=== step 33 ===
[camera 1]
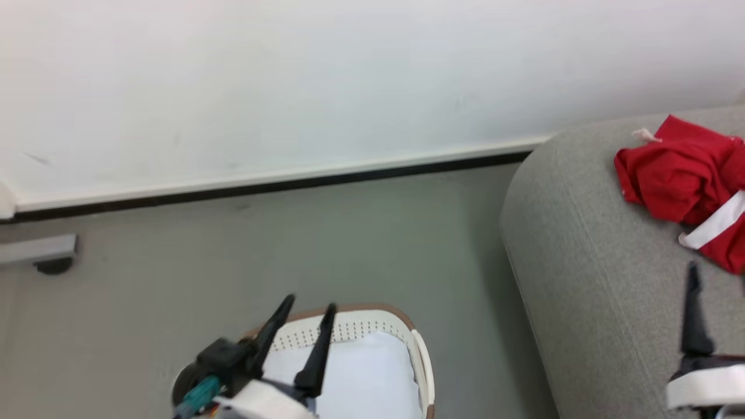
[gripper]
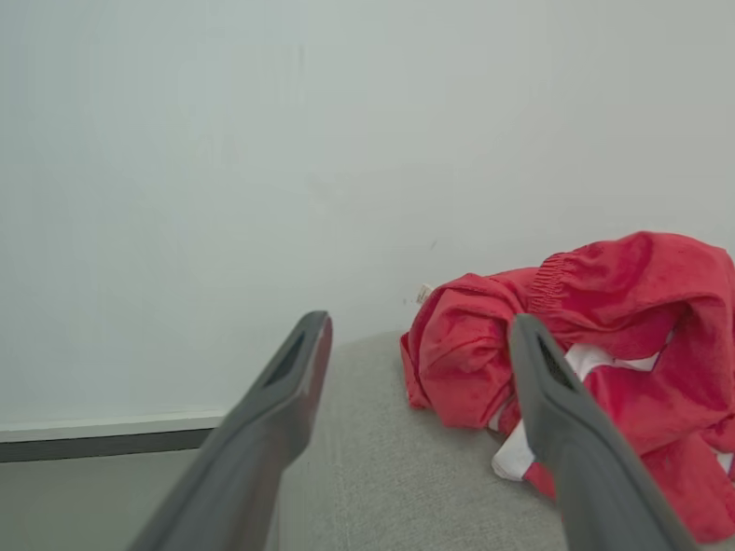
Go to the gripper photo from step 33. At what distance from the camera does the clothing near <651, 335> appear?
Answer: around 9.3 inches
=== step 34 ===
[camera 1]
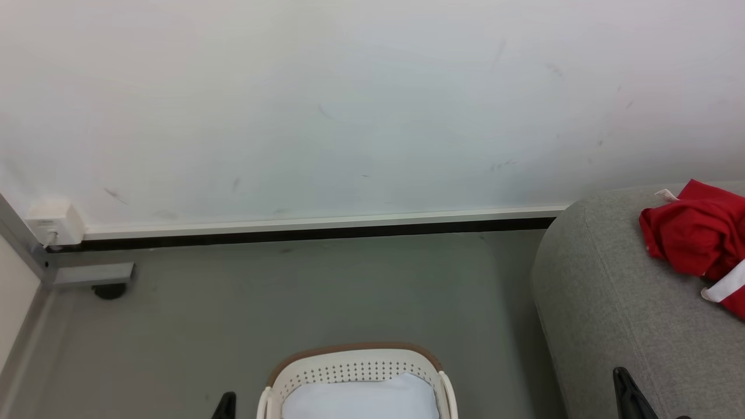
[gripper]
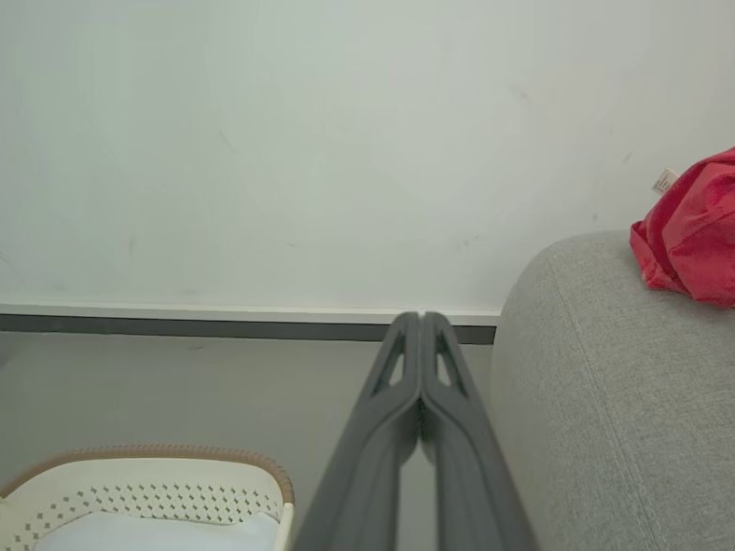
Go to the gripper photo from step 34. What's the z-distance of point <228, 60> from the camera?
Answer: around 25.6 inches
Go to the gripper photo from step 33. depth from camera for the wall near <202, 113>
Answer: around 22.9 inches
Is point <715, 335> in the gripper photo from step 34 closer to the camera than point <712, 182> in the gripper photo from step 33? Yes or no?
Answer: yes
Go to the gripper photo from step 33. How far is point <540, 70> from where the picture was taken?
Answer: around 23.7 inches
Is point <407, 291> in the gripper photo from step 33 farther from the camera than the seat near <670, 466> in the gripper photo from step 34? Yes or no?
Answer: yes
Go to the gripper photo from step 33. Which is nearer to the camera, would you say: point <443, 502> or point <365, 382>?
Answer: point <443, 502>
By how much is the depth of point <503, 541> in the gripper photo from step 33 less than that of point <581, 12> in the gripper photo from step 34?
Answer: 12.3 inches
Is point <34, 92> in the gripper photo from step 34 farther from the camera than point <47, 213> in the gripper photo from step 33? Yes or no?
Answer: yes
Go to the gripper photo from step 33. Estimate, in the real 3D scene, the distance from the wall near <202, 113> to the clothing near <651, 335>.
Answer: around 21.5 inches
